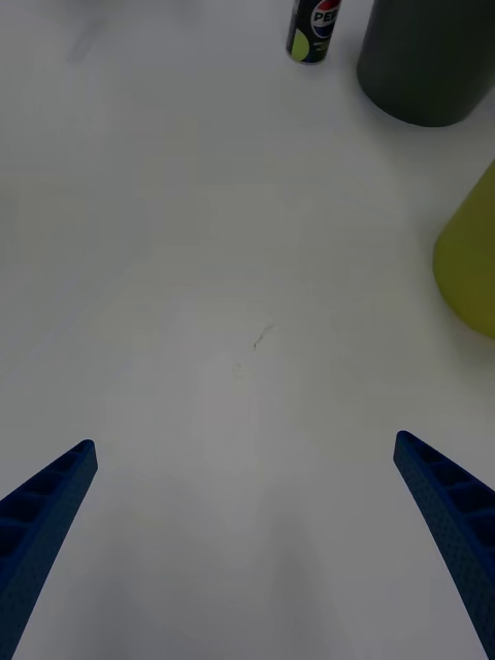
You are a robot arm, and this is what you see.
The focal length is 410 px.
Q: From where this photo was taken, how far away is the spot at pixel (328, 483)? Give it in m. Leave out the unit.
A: 0.314
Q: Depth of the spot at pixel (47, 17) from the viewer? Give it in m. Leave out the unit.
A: 0.475
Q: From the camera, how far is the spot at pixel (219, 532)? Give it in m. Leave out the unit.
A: 0.291
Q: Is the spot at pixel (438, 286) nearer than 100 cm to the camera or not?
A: Yes
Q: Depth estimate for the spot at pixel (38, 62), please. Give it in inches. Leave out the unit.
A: 17.6
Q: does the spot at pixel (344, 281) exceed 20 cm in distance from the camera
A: Yes
